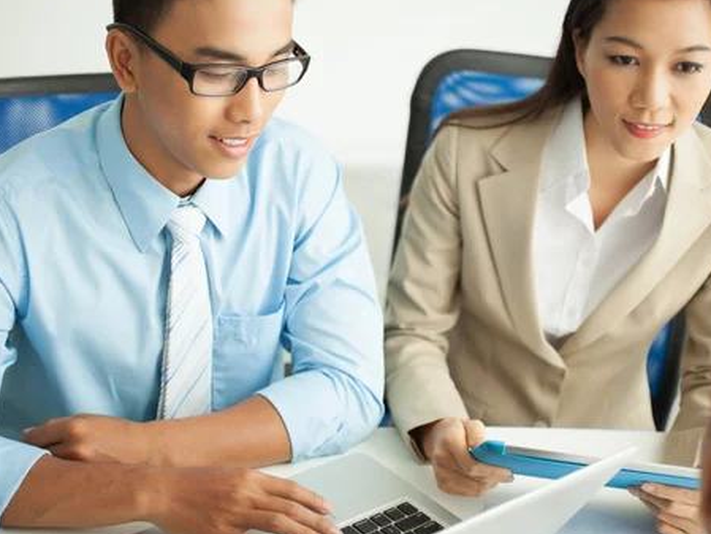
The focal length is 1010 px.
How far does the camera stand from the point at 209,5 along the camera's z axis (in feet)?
4.24

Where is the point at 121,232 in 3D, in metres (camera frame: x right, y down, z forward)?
(-0.32, -0.05, 1.40)

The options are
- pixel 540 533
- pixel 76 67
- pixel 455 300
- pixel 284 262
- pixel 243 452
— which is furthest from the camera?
pixel 76 67

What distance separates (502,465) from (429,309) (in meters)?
0.55

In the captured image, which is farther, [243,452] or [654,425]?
[654,425]

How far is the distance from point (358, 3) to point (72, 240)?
243cm

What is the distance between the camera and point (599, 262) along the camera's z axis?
5.74 ft

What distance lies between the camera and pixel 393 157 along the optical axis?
12.9 feet

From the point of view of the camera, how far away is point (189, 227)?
4.69 ft

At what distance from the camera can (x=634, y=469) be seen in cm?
120

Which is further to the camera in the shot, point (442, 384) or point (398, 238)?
point (398, 238)

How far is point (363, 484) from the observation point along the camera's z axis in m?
1.29

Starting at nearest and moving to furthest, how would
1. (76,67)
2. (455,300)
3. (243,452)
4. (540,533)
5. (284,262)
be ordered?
(540,533), (243,452), (284,262), (455,300), (76,67)

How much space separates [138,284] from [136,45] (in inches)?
12.9

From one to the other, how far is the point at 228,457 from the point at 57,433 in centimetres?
21

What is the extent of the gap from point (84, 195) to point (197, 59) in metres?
0.25

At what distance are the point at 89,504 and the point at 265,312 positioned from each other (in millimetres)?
481

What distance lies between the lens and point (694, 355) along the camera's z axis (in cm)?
174

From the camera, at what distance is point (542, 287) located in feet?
5.74

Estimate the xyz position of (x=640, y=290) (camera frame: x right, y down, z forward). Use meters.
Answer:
(0.47, 0.04, 1.69)

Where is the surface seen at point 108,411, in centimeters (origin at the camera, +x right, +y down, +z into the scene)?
(-36, 21, 147)

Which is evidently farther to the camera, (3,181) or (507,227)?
(507,227)

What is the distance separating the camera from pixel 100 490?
1142mm
